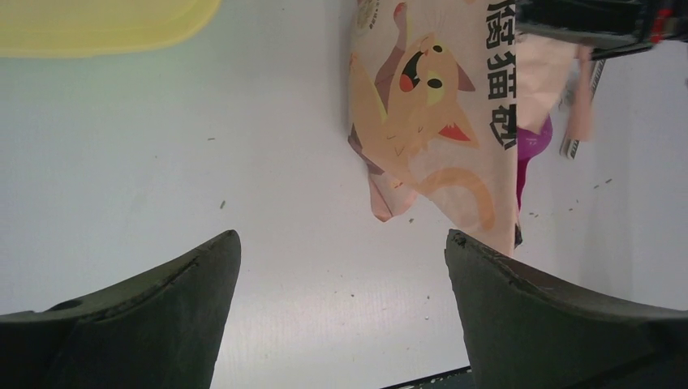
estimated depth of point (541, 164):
0.442 m
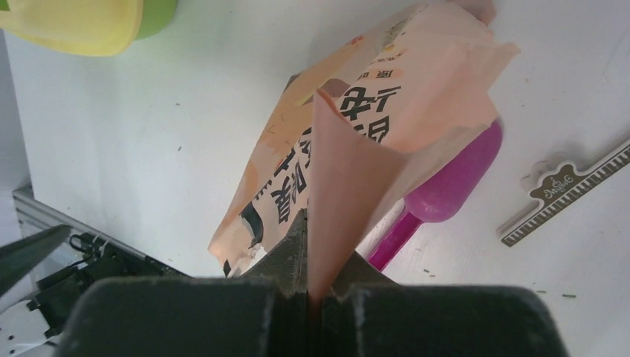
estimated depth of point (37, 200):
0.649 m
